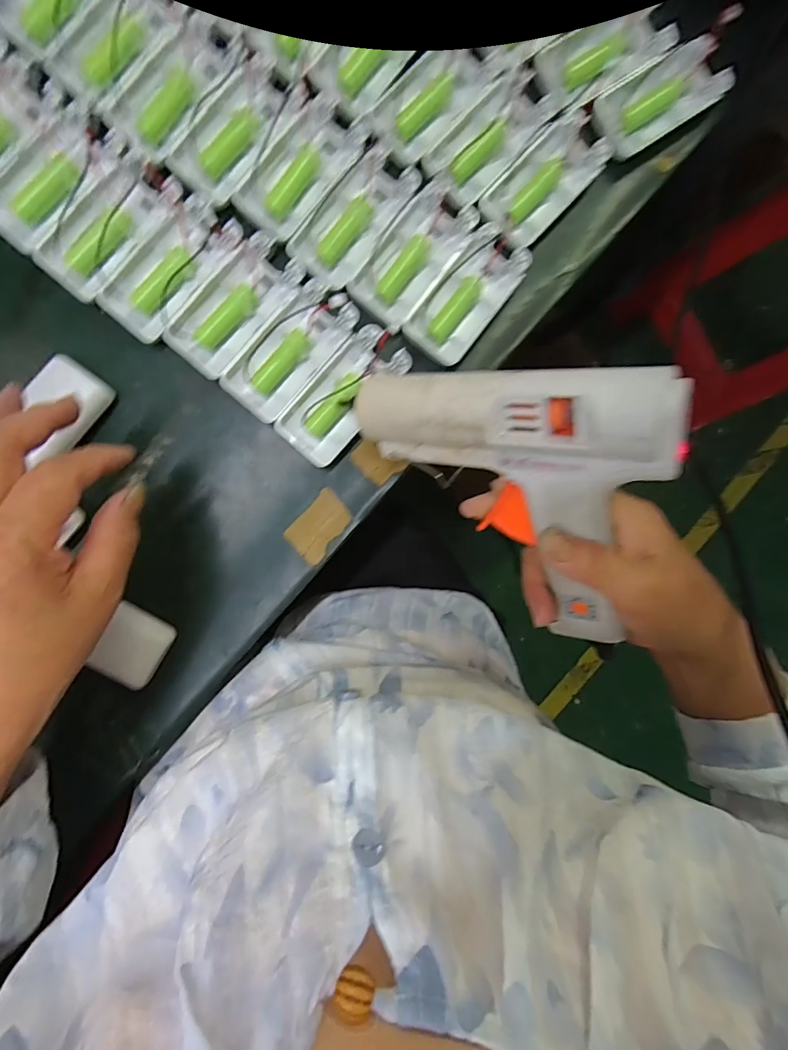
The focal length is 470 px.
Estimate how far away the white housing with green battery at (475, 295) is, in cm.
32.5
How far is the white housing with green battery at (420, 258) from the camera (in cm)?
32.1
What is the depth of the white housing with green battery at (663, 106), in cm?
32.7
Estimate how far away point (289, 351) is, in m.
0.311
